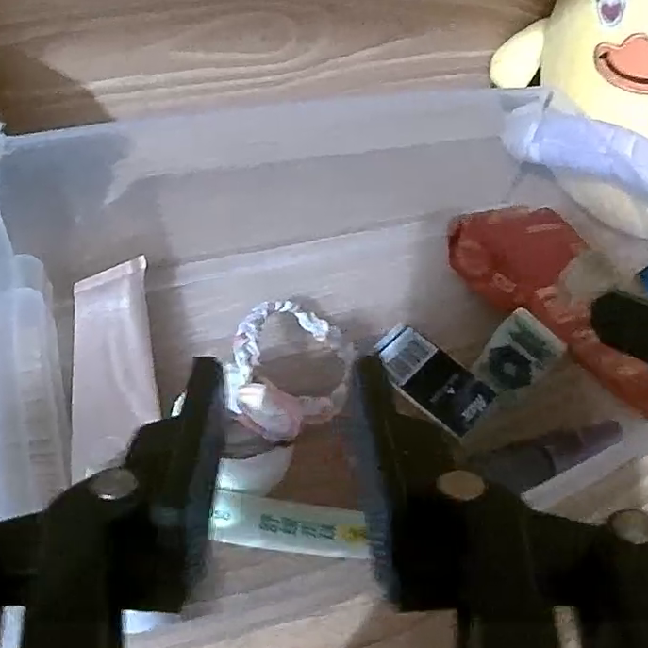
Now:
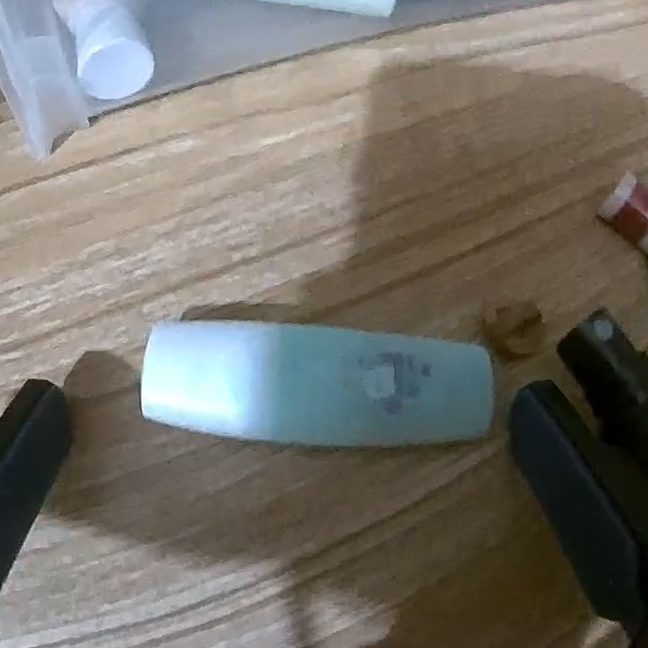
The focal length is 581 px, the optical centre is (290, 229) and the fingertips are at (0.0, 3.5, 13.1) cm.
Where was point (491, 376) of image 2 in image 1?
out of view
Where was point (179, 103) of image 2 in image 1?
out of view
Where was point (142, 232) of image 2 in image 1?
out of view
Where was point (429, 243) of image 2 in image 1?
out of view
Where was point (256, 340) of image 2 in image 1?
out of view
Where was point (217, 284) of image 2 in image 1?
out of view
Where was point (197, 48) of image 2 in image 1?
[230, 601]
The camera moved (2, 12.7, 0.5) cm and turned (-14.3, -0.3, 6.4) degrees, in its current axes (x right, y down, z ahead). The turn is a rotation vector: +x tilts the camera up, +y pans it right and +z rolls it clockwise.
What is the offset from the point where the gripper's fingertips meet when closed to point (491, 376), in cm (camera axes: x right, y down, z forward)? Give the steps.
In image 1: out of view, so can't triangulate
Estimated depth: about 11.3 cm
Right of the camera: about 4.2 cm
Down from the camera: about 3.1 cm
From the fingertips = (right, down, depth) - fingertips = (4.2, 3.1, 11.3) - (0.0, 3.5, 13.1) = (4.2, -0.4, -1.8) cm
If I closed now, would that point be between the fingertips? maybe
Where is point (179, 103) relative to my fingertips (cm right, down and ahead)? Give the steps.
In image 1: out of view, so can't triangulate
Estimated depth: about 16.4 cm
Right of the camera: about -3.2 cm
Down from the camera: about -3.7 cm
From the fingertips = (right, down, depth) - fingertips = (-3.2, -3.7, 16.4) - (0.0, 3.5, 13.1) = (-3.2, -7.2, 3.3) cm
If I closed now, would that point be between the fingertips? no
